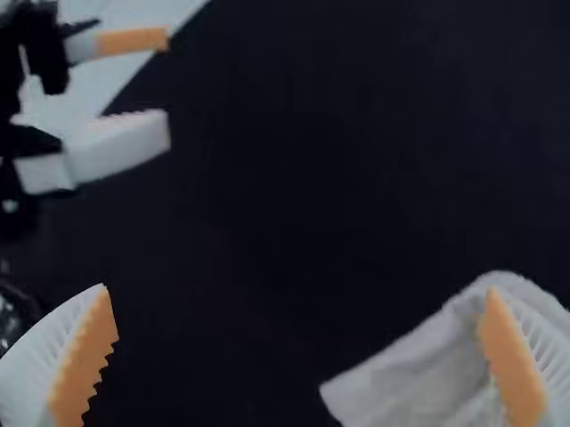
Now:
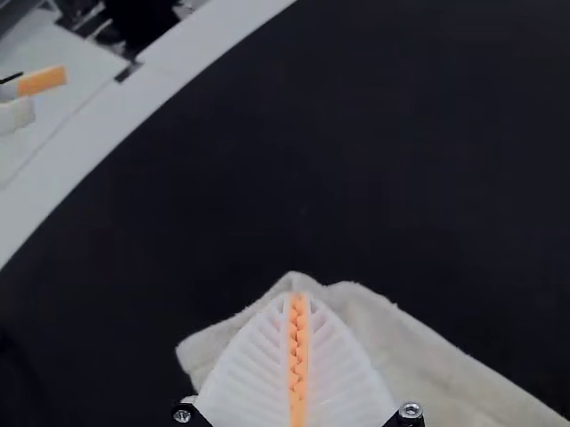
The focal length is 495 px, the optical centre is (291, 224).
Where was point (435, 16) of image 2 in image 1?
out of view
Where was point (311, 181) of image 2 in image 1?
[437, 121]
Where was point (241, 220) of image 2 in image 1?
[350, 165]
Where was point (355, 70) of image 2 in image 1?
out of view
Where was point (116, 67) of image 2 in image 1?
out of view
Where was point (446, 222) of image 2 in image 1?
out of view
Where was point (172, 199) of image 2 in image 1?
[249, 129]
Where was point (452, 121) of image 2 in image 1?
out of view
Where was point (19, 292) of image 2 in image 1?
[51, 242]
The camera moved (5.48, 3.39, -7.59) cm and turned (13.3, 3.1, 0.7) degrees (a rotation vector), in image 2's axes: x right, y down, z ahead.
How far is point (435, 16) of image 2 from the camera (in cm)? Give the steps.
In image 1: out of view, so can't triangulate
Depth ≈ 43.0 cm
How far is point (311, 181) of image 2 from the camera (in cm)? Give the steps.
In image 1: (437, 121)
Lens distortion: too large to triangulate
Depth ≈ 35.3 cm
